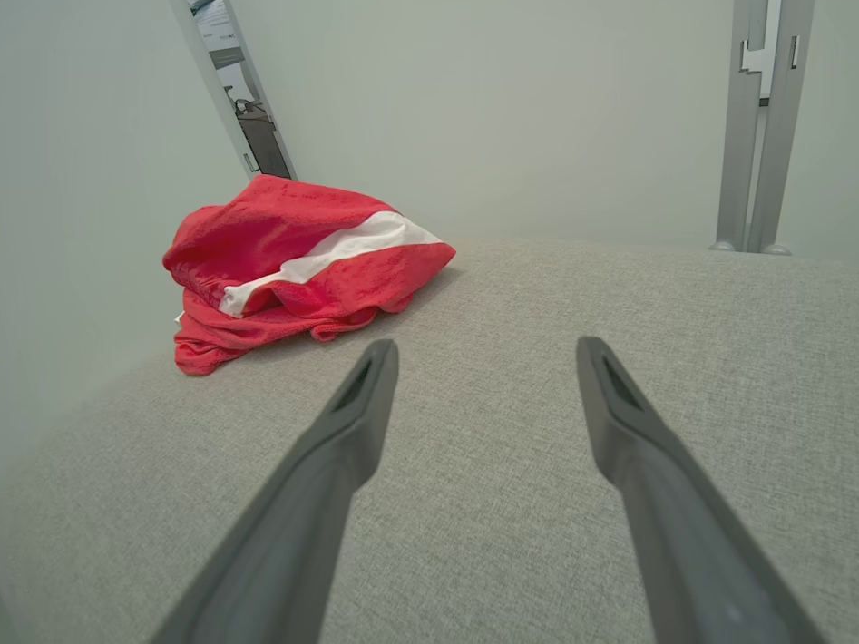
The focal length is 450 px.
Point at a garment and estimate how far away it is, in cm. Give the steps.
Pixel: (299, 253)
Edge pixels: (183, 289), (414, 224)
Size in pixels = √((414 - 183)² + (289 - 224)²) = 240 px
Physical size ≈ 21.4 cm
Distance from the camera = focal length × physical size / size in pixels = 450 × 21.4 / 240 = 40.1 cm
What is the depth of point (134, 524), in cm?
26.8
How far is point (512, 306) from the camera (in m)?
0.36
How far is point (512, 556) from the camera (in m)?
0.19
